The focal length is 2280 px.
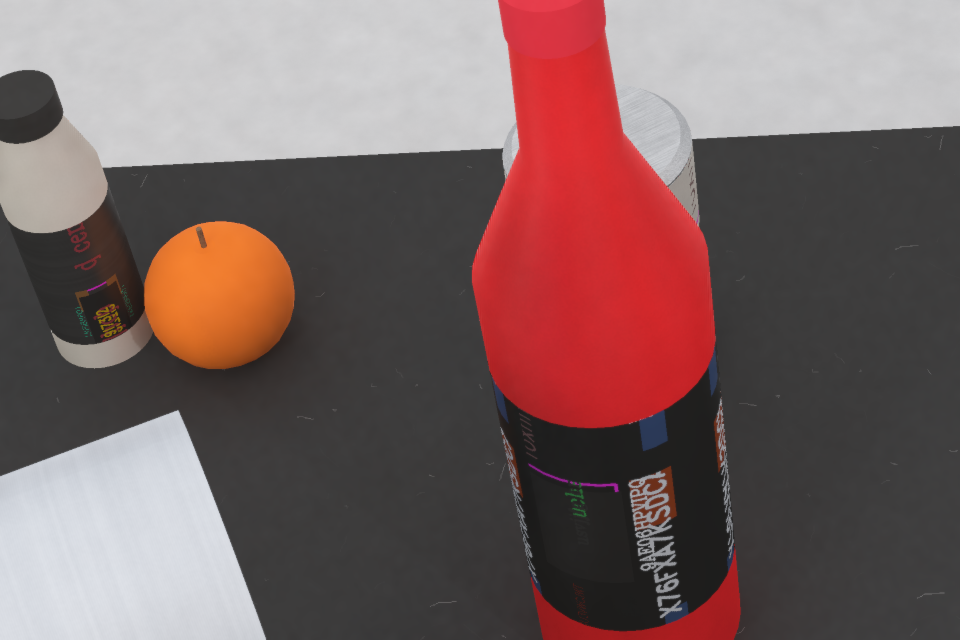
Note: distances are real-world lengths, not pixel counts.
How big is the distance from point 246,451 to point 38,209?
131mm

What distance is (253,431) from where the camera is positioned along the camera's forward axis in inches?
37.45

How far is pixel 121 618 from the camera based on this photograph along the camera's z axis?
1.745 ft

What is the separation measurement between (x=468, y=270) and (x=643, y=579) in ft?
0.820

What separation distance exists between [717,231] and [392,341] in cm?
15.1

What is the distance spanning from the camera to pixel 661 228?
2.293ft

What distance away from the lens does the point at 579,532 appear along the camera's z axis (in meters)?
0.770

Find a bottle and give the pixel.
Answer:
[67,227]

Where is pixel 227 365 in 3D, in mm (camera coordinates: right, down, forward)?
(-106, 19, 959)

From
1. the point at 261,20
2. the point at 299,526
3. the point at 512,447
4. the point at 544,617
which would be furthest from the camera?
the point at 261,20

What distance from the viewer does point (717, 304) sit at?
965mm

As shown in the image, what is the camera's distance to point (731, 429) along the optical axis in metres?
0.916

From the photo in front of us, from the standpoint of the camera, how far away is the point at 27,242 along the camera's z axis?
939 mm

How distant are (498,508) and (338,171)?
0.222 m

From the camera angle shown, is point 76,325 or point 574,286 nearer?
point 574,286

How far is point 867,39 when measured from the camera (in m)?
2.119

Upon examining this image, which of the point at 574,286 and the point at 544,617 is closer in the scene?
the point at 574,286

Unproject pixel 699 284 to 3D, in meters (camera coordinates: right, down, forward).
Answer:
(0.069, -0.011, 0.713)
